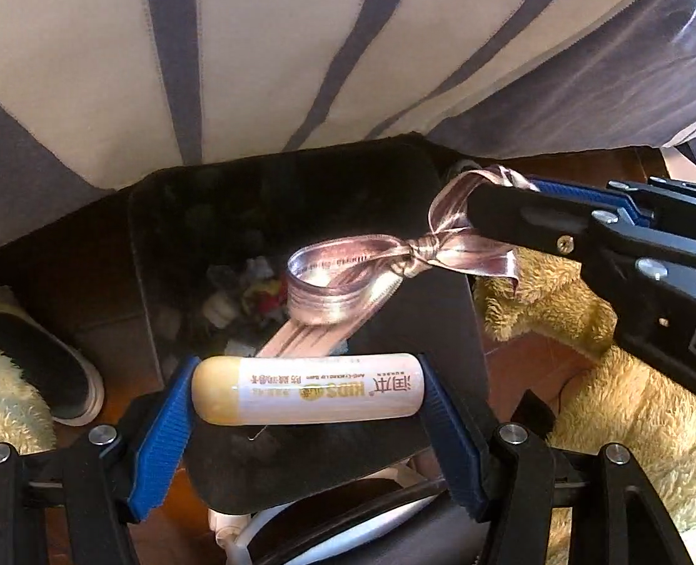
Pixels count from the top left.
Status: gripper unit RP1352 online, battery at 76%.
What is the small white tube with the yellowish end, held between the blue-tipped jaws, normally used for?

It is lip balm, used to moisturise and protect dry or chapped lips.

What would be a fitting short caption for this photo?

A robot gripper holds a small tube of lip balm above a dark bin, with a shiny ribbon bow behind it.

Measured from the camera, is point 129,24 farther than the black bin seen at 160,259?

No

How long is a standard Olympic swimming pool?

50 metres

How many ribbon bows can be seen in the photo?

Just one

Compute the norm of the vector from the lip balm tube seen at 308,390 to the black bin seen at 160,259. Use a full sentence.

The direct distance between the lip balm tube seen at 308,390 and the black bin seen at 160,259 works out to 12.5 centimeters.

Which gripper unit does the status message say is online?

Gripper unit RP1352 is online.

